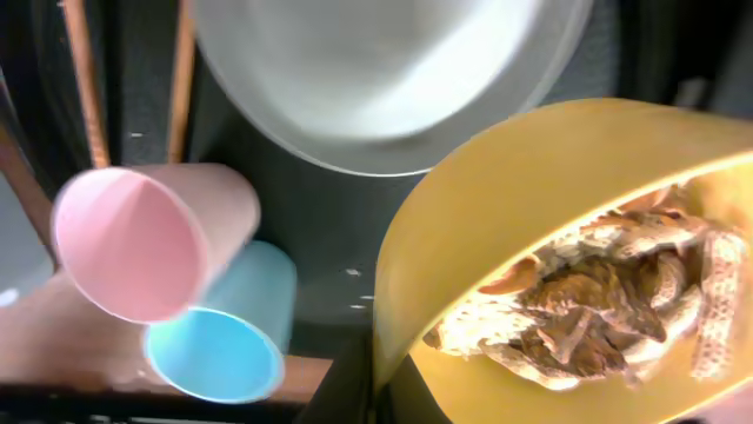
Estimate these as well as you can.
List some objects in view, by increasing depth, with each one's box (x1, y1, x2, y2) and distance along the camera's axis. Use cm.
1. pink cup: [53, 164, 260, 323]; 19.7 cm
2. wooden stick: [62, 0, 111, 168]; 20.8 cm
3. wooden stick: [168, 0, 195, 163]; 21.1 cm
4. gray metal bowl: [194, 0, 592, 175]; 21.7 cm
5. light blue cup: [144, 241, 296, 404]; 23.6 cm

